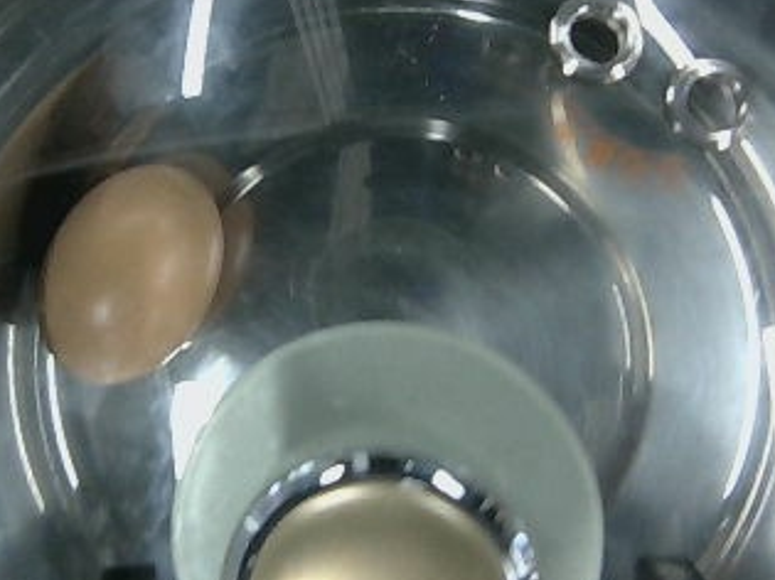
To fit around the egg located at (131, 283), the fingers should spread 4.3 centimeters.
